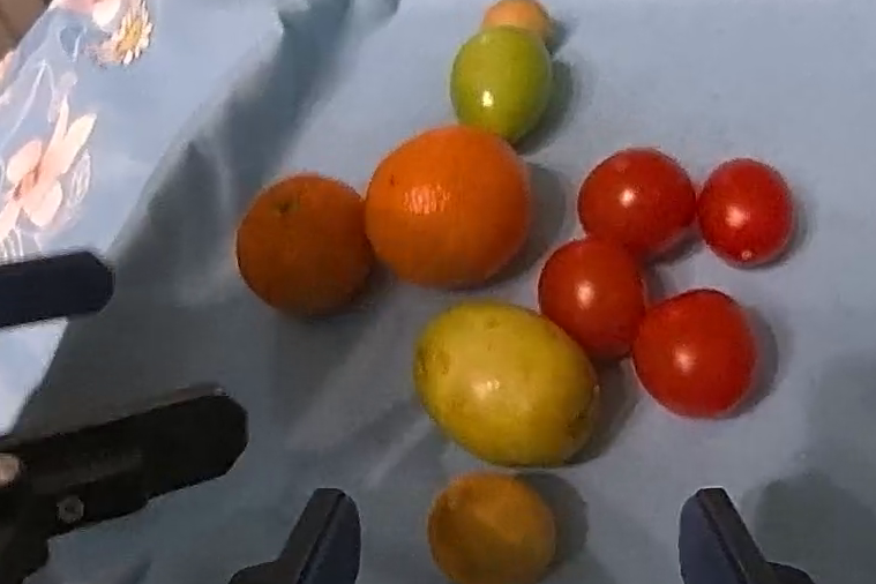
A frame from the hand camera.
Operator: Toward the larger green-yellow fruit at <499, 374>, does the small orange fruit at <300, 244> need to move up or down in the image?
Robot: Down
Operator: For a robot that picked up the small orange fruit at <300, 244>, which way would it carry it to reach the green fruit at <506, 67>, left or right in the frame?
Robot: Right
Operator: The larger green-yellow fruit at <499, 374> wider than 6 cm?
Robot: No
